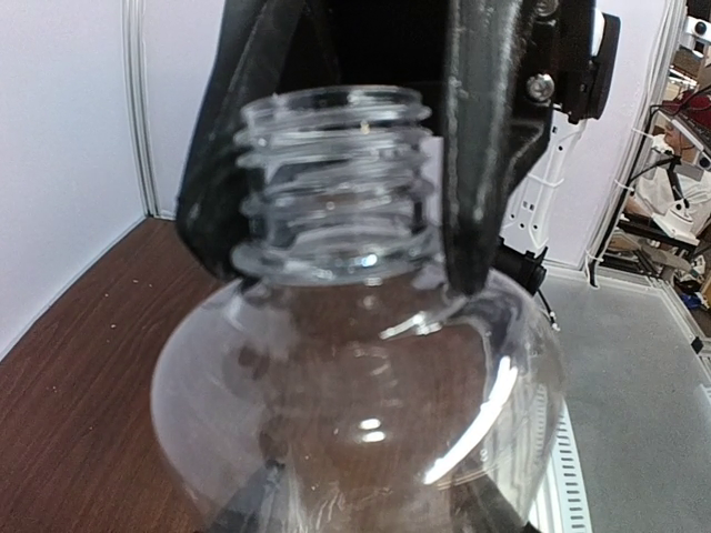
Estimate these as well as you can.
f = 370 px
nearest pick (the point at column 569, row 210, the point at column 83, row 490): The point at column 83, row 490
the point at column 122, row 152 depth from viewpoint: 65.4 cm
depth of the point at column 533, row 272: 47.4 cm
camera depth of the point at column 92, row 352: 43.2 cm
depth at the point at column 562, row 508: 32.4 cm
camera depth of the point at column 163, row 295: 54.8 cm
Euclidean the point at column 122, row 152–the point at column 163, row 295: 36.9 cm
